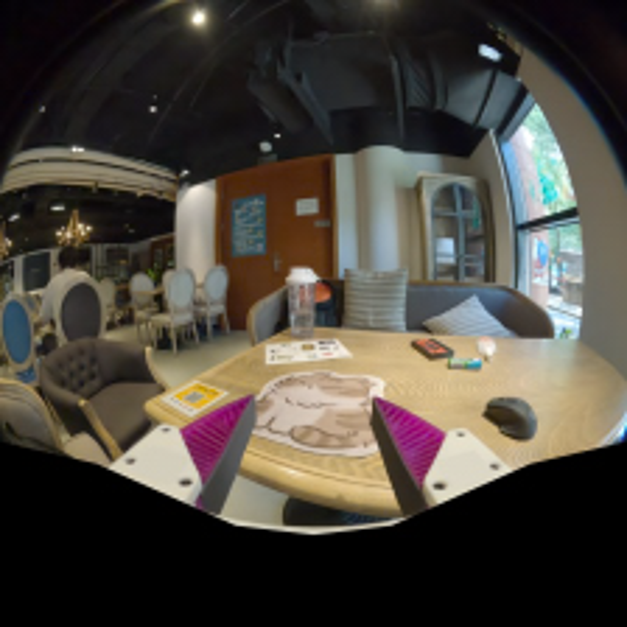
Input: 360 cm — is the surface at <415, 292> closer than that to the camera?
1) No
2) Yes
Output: 2
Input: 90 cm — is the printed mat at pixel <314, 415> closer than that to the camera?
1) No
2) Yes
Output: 2
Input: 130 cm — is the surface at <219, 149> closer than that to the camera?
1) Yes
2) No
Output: 2
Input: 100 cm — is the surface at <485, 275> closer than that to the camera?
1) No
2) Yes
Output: 1
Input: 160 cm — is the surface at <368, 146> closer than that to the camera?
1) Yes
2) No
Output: 2
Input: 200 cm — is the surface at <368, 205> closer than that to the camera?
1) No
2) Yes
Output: 1
